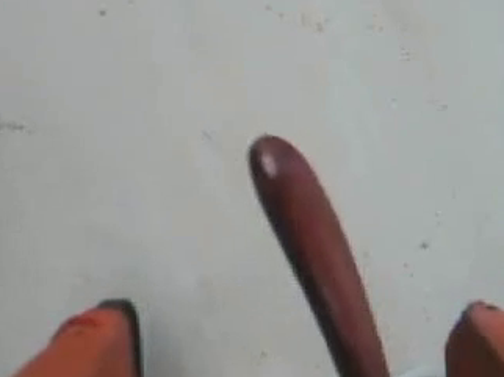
Please report the distance between the fingertips and the wrist-view wooden spoon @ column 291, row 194. Report lengths in mm. Leave out the unit. -> 37
